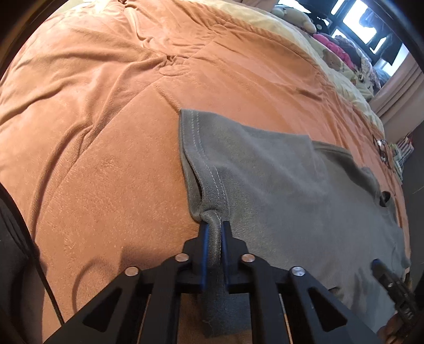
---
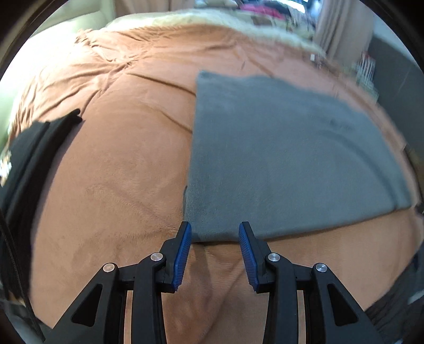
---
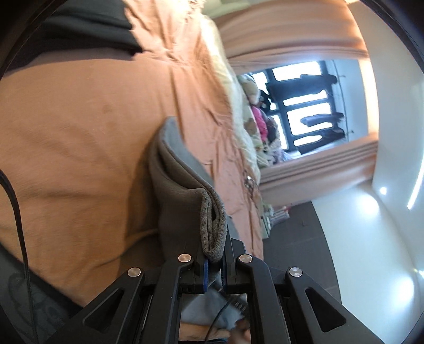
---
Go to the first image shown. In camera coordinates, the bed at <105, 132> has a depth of 12.4 cm.
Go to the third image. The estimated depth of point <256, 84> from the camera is 143.8 cm.
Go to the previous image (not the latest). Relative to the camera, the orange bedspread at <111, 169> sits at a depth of 16.4 cm.
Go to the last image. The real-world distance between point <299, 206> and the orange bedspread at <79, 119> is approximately 241.0 cm.
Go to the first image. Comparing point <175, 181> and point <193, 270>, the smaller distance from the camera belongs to point <193, 270>.
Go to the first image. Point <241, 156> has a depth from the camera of 14.7 cm.
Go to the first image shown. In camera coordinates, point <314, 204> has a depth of 15.0 cm.
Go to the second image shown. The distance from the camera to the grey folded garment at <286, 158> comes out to 18.4 cm.
